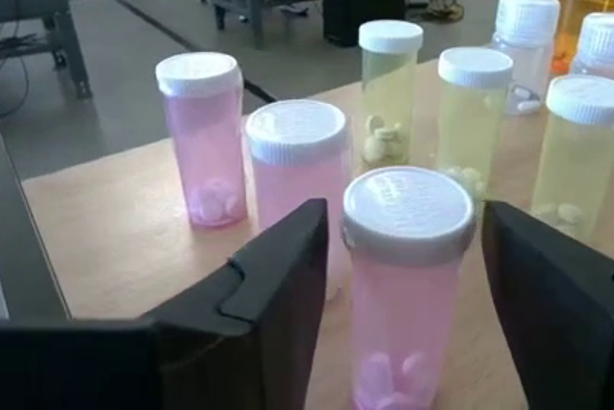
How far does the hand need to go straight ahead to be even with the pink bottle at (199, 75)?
6.0 centimetres
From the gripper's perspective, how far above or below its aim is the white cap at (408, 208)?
0.8 centimetres up
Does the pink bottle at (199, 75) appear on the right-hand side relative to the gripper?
no
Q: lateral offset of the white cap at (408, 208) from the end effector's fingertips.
0.2 centimetres to the left
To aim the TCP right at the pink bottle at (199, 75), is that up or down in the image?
up
